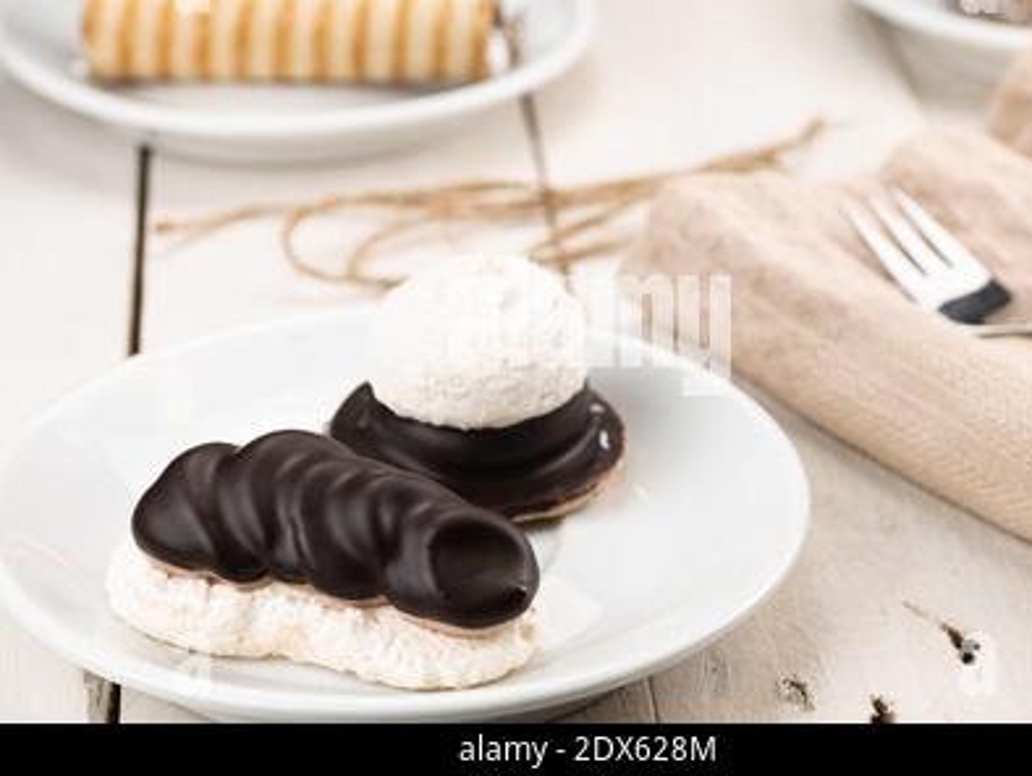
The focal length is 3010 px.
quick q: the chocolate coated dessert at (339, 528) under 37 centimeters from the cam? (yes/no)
No.
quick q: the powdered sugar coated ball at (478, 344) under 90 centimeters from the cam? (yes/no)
Yes.
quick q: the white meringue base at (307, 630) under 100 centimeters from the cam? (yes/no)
Yes.
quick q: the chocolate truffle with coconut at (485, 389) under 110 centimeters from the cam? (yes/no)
Yes.
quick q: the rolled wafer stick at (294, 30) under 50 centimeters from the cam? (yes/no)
No.
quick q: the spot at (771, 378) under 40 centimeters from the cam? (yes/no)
No.
